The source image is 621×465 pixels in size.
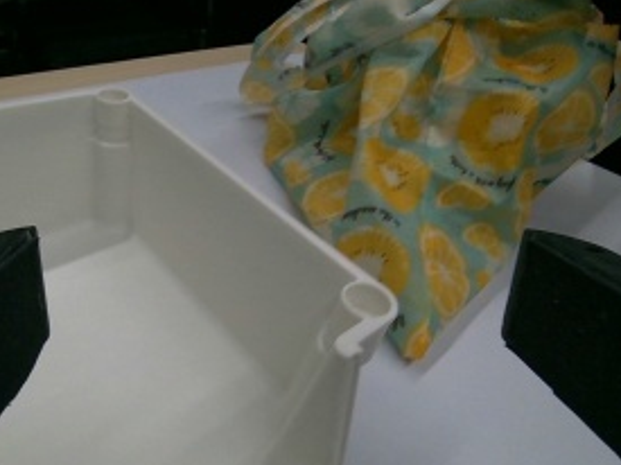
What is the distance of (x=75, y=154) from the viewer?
0.248 meters

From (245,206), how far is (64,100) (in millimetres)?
113

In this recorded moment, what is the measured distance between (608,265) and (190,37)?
1299mm

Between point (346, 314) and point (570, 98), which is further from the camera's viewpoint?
point (570, 98)

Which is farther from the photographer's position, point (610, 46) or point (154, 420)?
point (610, 46)

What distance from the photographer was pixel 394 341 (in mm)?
265

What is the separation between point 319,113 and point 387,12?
70 millimetres

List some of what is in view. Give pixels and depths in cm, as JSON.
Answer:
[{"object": "cloth", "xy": [464, 120], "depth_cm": 30.0}]

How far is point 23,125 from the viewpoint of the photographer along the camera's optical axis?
0.223 m

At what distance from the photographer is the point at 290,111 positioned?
33.2 centimetres

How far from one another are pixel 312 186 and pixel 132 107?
12.3 cm

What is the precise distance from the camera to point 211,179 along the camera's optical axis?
0.712ft

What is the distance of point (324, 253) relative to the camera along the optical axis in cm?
18.2

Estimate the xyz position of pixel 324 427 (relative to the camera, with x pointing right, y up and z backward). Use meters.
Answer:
(0.004, -0.066, -0.165)

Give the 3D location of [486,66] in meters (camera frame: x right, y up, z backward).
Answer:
(0.102, 0.097, -0.306)

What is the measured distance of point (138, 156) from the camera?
25.2cm

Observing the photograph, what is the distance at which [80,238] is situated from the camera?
0.264m

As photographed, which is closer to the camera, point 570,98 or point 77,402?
point 77,402
